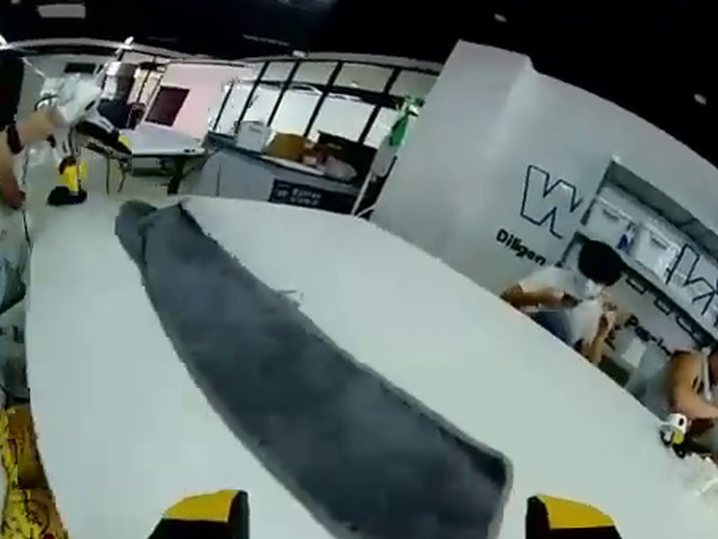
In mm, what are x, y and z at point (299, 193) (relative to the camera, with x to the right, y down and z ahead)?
(-471, -614, 2589)

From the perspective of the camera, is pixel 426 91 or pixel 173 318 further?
pixel 426 91

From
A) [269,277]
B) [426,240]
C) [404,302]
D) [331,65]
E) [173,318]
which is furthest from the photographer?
[331,65]

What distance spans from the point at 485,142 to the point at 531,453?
2902mm

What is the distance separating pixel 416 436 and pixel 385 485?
0.253 feet

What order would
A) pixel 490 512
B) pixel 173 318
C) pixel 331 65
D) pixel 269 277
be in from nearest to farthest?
1. pixel 490 512
2. pixel 173 318
3. pixel 269 277
4. pixel 331 65

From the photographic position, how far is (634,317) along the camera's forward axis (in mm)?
1929

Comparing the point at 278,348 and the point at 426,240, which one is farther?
the point at 426,240

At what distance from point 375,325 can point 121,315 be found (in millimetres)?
354

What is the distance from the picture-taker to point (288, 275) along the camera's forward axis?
1.792ft

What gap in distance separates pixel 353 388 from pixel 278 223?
603 millimetres

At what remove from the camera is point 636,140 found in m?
1.977

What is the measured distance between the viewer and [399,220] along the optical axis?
3136mm

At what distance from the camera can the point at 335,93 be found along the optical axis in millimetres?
4339

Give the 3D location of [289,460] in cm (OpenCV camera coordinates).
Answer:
(-5.5, 13.9, 21.6)

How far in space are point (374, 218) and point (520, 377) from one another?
282.8 centimetres

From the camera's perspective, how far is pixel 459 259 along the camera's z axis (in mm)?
2824

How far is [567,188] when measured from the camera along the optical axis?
232.3 centimetres

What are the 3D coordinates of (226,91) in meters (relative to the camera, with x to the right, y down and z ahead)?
(-0.350, -0.485, 0.749)

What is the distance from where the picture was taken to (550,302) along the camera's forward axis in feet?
4.696

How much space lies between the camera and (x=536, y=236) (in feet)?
8.068

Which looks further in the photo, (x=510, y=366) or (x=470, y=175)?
(x=470, y=175)

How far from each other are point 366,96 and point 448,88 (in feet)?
4.773
